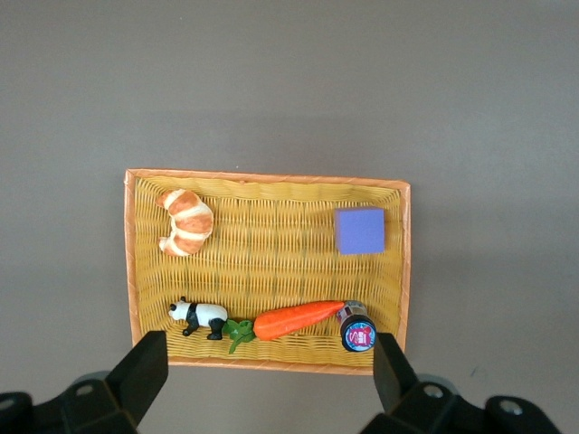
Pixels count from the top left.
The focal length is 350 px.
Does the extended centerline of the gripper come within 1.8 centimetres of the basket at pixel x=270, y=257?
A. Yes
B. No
B.
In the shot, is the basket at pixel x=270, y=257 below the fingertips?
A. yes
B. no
B.
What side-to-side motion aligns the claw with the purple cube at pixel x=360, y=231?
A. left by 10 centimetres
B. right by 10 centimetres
B.
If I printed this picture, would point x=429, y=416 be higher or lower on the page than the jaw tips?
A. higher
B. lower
B.
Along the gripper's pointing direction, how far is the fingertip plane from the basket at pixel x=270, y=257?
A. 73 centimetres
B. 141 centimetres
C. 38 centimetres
C.
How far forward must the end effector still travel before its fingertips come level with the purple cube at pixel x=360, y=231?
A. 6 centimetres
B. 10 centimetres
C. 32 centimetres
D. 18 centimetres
C.
